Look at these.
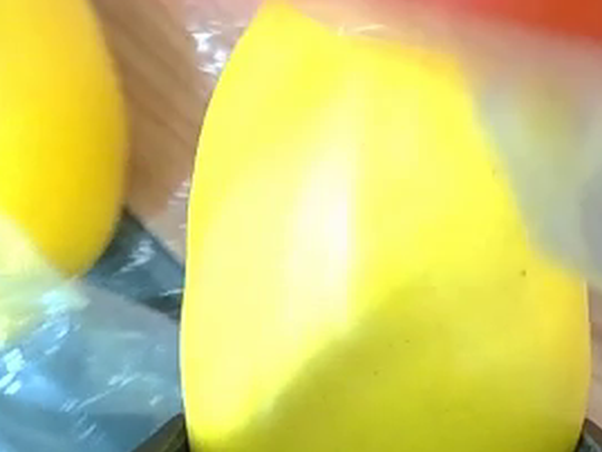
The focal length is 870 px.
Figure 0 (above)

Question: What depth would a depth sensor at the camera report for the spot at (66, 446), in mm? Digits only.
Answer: 220

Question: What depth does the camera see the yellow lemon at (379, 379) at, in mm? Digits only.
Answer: 106

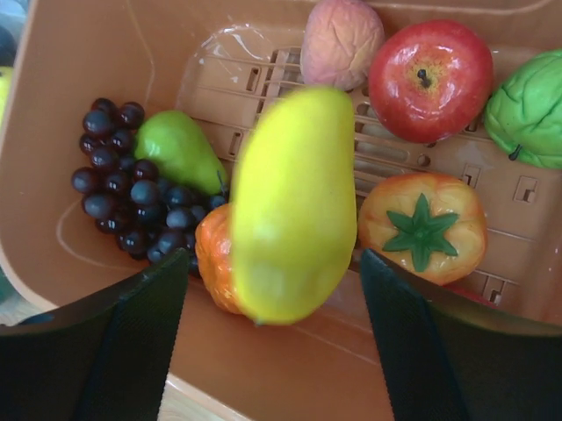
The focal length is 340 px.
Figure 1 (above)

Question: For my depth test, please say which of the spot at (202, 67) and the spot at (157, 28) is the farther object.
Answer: spot at (202, 67)

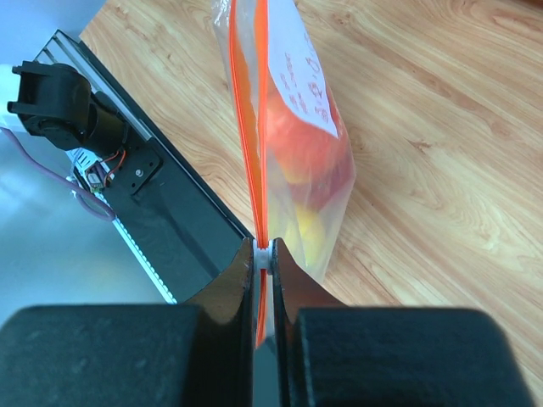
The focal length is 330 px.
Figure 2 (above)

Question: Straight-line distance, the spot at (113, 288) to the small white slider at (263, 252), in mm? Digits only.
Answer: 399

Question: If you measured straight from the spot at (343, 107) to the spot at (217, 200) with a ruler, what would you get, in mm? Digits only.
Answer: 193

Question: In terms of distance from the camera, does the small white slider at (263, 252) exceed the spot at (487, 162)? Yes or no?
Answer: no

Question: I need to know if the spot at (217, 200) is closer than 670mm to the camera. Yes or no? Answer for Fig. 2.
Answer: yes

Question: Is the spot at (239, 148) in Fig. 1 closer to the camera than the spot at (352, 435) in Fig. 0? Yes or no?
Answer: no

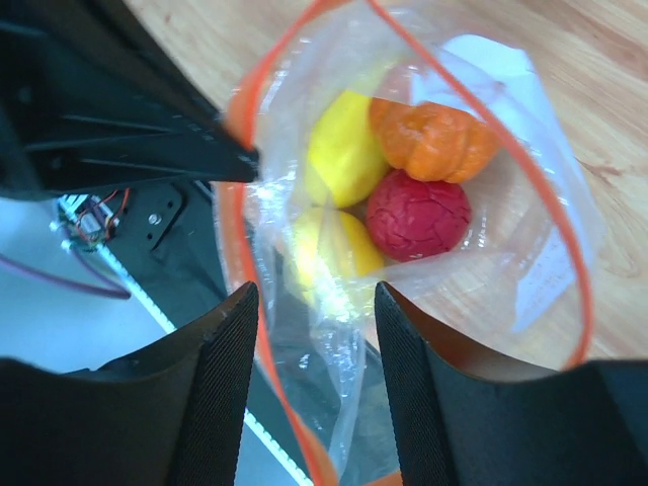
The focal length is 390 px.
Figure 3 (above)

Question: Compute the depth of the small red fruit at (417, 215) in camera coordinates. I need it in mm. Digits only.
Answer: 241

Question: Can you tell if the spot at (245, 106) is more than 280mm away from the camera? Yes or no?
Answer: no

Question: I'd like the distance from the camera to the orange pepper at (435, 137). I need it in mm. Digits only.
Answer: 225

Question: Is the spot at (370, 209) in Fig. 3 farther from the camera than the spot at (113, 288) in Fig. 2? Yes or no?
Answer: no

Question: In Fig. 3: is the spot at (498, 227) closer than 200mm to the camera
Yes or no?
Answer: no

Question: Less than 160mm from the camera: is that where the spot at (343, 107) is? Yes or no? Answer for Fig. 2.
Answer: no

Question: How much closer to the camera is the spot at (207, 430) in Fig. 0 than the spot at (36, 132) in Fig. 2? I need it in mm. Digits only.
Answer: 270

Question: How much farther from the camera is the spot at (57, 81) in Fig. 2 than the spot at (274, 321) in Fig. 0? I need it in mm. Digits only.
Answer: 263

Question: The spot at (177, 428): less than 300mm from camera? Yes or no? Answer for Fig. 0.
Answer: yes

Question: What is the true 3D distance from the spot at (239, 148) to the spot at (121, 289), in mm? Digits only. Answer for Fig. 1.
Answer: 244

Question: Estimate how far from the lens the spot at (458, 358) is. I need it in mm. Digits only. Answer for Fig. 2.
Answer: 31

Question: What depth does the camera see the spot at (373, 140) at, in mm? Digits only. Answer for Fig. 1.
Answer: 284

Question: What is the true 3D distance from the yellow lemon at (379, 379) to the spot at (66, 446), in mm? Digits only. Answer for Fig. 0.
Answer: 137

